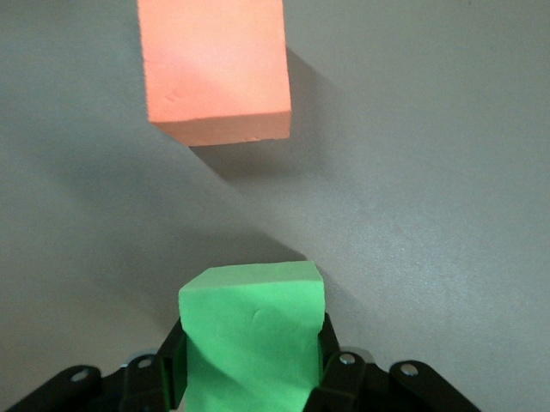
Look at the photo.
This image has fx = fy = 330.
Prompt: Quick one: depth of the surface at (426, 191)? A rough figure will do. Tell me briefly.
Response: Close to 196 millimeters.

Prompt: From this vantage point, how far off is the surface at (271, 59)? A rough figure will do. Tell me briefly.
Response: Roughly 141 millimeters from the viewpoint.

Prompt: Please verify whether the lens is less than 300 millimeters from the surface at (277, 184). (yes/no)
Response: Yes.

